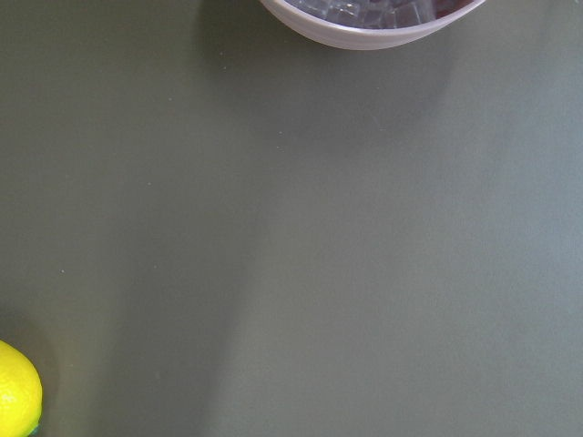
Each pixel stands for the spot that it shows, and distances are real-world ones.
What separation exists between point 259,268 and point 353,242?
3.01 inches

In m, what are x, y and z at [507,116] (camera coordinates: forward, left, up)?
(0.329, -0.168, 0.078)

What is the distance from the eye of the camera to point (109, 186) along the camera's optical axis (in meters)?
0.33

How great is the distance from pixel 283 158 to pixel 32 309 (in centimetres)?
22.7

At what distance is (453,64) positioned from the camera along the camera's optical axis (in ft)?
1.08

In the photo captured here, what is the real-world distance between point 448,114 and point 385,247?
0.12 metres

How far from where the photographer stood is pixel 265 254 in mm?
327

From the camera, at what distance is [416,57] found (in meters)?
0.33

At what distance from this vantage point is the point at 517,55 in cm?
33.0

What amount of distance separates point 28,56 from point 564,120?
0.42 metres

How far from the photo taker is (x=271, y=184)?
32.8cm

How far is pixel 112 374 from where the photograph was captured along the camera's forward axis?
1.069 ft

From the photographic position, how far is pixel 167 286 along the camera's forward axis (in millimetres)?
327

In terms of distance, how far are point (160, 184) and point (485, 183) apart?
9.94 inches

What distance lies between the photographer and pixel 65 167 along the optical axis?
1.070 feet

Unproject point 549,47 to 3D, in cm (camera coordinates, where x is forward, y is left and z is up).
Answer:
(33.0, -20.3, 13.4)

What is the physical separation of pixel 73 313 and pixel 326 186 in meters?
0.22

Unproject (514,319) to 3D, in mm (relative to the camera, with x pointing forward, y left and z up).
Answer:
(328, -173, -80)
